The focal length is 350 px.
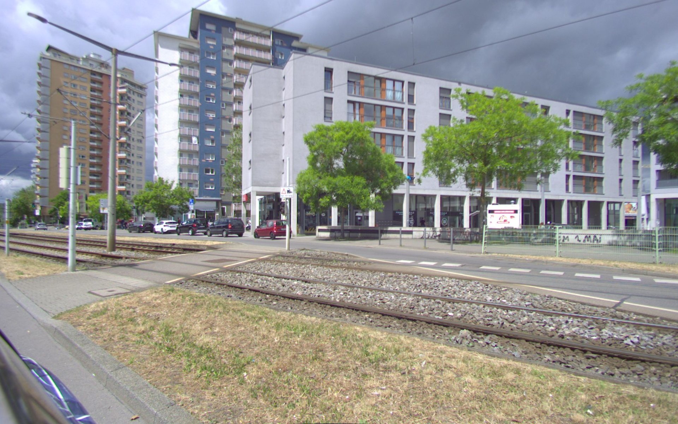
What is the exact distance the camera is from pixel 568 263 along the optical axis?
10.3 meters

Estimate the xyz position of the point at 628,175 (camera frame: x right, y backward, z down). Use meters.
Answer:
(42.42, -50.65, -4.98)

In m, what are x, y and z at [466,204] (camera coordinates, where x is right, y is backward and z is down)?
(14.92, -39.68, -0.71)

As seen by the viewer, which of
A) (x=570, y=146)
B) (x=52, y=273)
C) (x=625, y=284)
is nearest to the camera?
(x=625, y=284)

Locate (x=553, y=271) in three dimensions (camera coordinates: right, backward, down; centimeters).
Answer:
(538, -865, 146)

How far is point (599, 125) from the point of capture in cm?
4846

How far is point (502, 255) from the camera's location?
12.1 m

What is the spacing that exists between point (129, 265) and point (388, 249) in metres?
9.90

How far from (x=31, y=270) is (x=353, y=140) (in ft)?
54.3

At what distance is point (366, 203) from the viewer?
21.6m

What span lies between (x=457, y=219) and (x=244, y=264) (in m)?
36.4

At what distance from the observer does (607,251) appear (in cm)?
1317

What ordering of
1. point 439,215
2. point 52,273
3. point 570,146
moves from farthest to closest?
point 439,215, point 570,146, point 52,273

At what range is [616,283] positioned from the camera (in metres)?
7.17

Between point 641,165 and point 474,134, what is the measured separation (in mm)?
53346

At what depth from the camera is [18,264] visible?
9985 mm

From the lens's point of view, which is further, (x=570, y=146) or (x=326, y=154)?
(x=326, y=154)

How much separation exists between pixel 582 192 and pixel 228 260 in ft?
168

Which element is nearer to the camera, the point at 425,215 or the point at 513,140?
the point at 513,140

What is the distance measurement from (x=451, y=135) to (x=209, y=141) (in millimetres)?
61544

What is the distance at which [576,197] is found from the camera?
46293 millimetres

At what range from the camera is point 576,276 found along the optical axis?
8.02 metres

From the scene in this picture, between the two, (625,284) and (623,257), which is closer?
(625,284)
